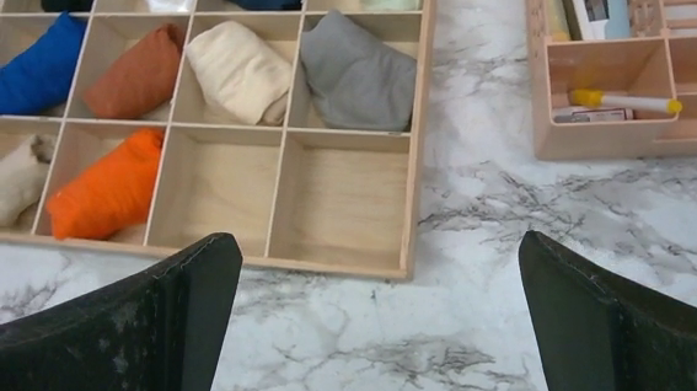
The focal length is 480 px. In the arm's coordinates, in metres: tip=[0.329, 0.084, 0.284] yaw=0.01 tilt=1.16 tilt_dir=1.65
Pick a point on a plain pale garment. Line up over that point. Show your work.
Plain pale garment: pixel (241, 73)
Going straight down, the gripper lands at: (441, 293)
Error right in the image ≈ -0.168 m
Error up in the image ≈ 0.193 m
Image right, in the arm's axes = (cos(yaw), sin(yaw)) = (cos(0.01), sin(0.01)) = (1.000, 0.010)
Image up, in the arm's axes = (-sin(yaw), cos(yaw)) = (-0.010, 1.000)
Move = error right · image right + error up · image up = -0.168 · (1.000, 0.010) + 0.193 · (-0.010, 1.000) = (-0.170, 0.191) m
New position = tip + move = (0.329, 0.084) + (-0.170, 0.191) = (0.159, 0.275) m
Distance to move = √((-0.170)² + 0.191²) = 0.256 m
Lined up to begin with (within 0.02 m)? 0.256 ≥ 0.02, so no
